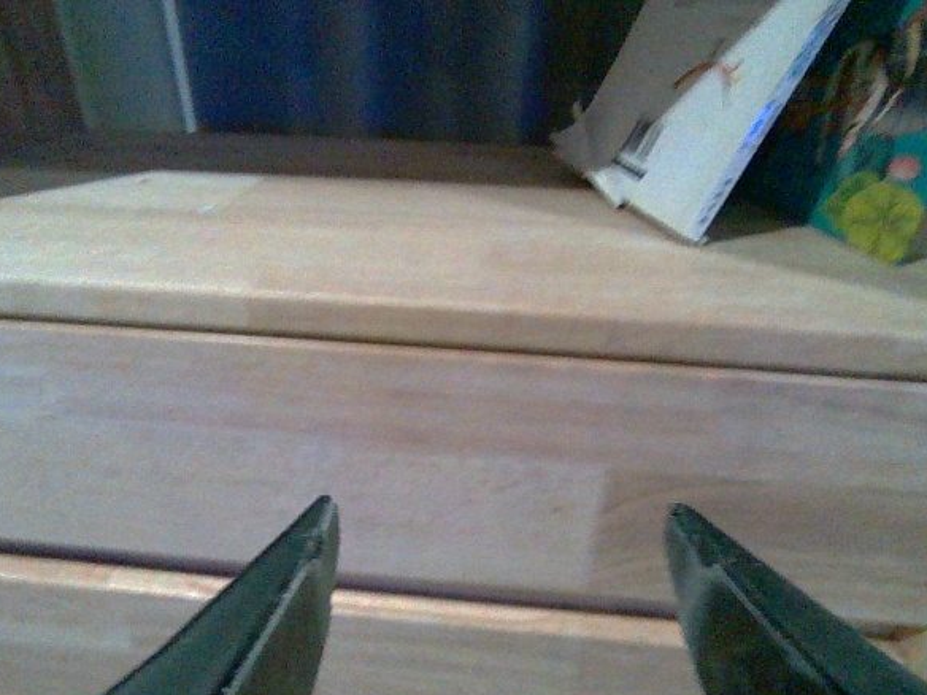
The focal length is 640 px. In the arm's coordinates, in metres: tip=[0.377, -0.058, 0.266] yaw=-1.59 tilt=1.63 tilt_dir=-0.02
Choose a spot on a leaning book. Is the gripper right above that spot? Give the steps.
Leaning book: at (702, 119)
Where the gripper would land: (486, 646)
Gap right in the picture ≈ 0.111 m
Gap up in the picture ≈ 0.244 m
Picture right, in the arm's axes = (cos(yaw), sin(yaw)) = (cos(-1.59), sin(-1.59)) = (-0.019, -1.000)
Picture up, in the arm's axes = (-sin(yaw), cos(yaw)) = (1.000, -0.019)
Move = gap right × picture right + gap up × picture up = 0.111 × (-0.019, -1.000) + 0.244 × (1.000, -0.019) = (0.242, -0.116) m
New position = tip + move = (0.377, -0.058) + (0.242, -0.116) = (0.619, -0.174) m
Length of the move = √(0.242² + (-0.116)²) = 0.268 m
Lined up (within 0.02 m)? 0.268 ≥ 0.02, so no
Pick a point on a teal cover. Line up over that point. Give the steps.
Teal cover: at (873, 143)
Where the gripper would land: (486, 646)
Gap right in the picture ≈ 0.182 m
Gap up in the picture ≈ 0.220 m
Picture right, in the arm's axes = (cos(yaw), sin(yaw)) = (cos(-1.59), sin(-1.59)) = (-0.019, -1.000)
Picture up, in the arm's axes = (-sin(yaw), cos(yaw)) = (1.000, -0.019)
Move = gap right × picture right + gap up × picture up = 0.182 × (-0.019, -1.000) + 0.220 × (1.000, -0.019) = (0.217, -0.186) m
New position = tip + move = (0.377, -0.058) + (0.217, -0.186) = (0.594, -0.244) m
Length of the move = √(0.217² + (-0.186)²) = 0.286 m
Lined up before the move (within 0.02 m)? 0.286 ≥ 0.02, so no
